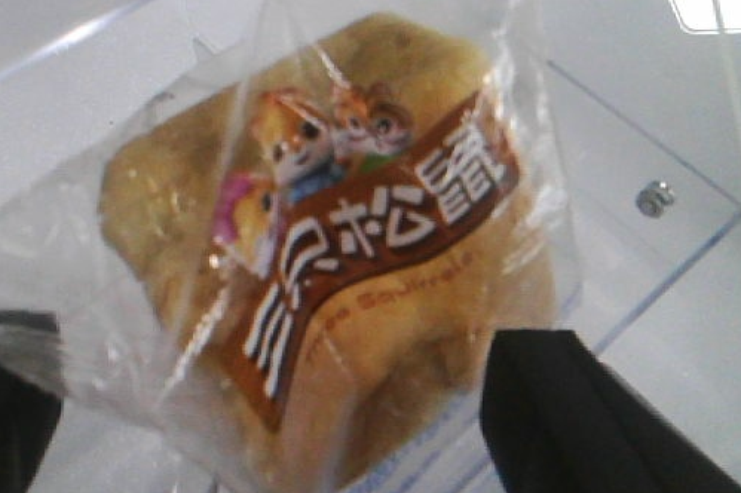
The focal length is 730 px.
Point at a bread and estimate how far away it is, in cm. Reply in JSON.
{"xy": [389, 303], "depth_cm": 12.1}
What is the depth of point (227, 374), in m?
0.108
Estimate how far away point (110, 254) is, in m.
0.115
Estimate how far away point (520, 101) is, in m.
0.350
